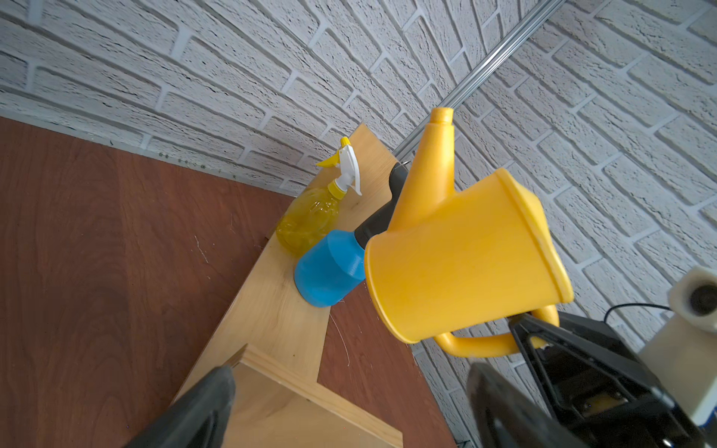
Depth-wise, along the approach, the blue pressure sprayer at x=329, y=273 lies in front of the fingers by 9.9 inches.
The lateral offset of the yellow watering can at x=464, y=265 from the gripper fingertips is 2.8 inches right.
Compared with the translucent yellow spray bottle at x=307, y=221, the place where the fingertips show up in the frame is lower.
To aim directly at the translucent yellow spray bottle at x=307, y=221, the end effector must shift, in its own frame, down.
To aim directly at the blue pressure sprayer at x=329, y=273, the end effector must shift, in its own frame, down.
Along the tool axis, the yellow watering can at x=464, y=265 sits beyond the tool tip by 2.7 inches.
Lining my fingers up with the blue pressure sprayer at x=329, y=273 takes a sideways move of 1.4 inches left.
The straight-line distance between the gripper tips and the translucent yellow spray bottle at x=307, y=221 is 13.9 inches.
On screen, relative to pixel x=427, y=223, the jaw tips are lower.
